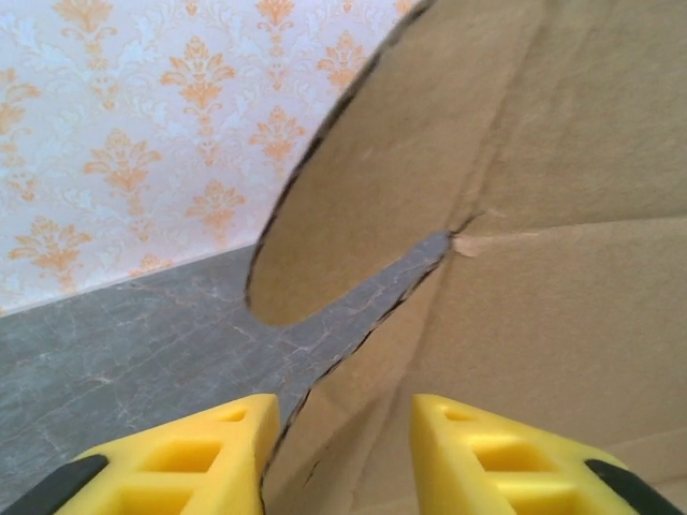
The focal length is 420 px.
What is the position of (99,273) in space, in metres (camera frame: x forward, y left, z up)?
(0.386, 0.220, -0.013)

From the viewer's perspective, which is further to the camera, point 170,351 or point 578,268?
point 170,351

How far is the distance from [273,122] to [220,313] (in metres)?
0.19

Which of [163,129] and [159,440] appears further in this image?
[163,129]

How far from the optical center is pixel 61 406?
0.28 metres

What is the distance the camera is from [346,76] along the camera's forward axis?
42.0cm

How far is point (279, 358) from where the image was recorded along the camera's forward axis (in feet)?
1.06

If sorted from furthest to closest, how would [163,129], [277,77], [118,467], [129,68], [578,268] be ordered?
[277,77] → [163,129] → [129,68] → [578,268] → [118,467]

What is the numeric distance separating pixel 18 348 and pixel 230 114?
0.25 meters

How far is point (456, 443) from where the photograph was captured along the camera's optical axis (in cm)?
6.9

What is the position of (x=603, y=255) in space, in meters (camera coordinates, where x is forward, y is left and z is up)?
(0.091, -0.058, 0.001)

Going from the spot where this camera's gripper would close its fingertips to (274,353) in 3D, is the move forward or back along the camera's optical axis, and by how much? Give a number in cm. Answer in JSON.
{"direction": "forward", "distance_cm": 23.2}

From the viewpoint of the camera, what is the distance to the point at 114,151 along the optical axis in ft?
1.12

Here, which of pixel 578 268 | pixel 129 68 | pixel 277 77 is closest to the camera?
pixel 578 268

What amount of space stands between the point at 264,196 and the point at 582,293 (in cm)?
37.8

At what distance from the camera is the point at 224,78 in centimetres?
35.8

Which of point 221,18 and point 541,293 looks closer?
point 541,293

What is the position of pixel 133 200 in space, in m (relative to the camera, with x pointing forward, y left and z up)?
(0.370, 0.180, 0.051)

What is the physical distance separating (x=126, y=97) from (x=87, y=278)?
16.7cm

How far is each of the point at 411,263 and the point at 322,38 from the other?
0.752ft

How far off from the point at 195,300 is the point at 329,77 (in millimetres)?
246

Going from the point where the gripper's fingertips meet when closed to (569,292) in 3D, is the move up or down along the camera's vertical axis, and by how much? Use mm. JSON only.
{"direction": "up", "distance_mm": 27}

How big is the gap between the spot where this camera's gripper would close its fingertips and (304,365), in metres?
0.23

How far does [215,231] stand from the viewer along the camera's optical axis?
17.02 inches

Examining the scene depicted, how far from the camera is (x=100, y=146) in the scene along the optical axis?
0.33 m

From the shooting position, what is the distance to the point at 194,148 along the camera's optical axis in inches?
14.78

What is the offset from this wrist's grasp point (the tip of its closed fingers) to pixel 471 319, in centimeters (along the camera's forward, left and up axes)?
(-0.3, -2.8, 2.2)
